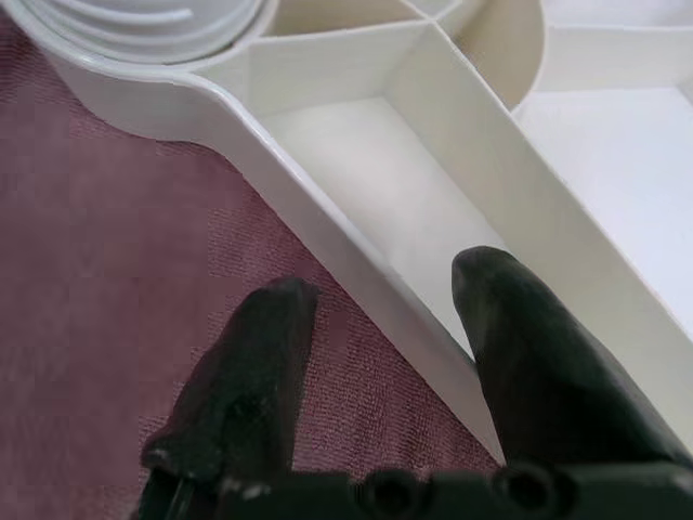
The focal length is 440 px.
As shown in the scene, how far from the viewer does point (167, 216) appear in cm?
13.2

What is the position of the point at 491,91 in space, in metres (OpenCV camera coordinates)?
(0.048, -0.052, 0.144)

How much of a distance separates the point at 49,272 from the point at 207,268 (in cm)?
4.1

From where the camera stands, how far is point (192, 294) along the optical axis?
128mm

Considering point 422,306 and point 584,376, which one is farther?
point 422,306

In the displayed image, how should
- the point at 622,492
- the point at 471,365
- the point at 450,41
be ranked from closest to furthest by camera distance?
the point at 622,492 < the point at 471,365 < the point at 450,41

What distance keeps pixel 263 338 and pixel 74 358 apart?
7.3cm

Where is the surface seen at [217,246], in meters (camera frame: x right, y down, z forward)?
(-0.039, -0.002, 0.134)

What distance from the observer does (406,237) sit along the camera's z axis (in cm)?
15.7

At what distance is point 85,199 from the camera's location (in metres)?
0.126

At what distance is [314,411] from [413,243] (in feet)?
0.218

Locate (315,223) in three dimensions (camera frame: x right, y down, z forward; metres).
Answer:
(-0.008, -0.007, 0.115)

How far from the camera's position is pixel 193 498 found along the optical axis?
57 millimetres

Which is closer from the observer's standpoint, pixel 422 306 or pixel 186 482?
pixel 186 482

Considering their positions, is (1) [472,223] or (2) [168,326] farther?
(1) [472,223]

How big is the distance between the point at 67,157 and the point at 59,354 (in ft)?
0.184

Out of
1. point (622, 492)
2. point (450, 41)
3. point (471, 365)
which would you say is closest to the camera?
point (622, 492)

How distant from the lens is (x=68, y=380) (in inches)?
4.39

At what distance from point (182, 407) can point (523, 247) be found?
142mm

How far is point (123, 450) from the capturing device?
0.111 meters

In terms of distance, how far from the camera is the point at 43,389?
0.359 feet

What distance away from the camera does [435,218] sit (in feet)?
0.540

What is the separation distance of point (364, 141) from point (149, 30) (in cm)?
8.5
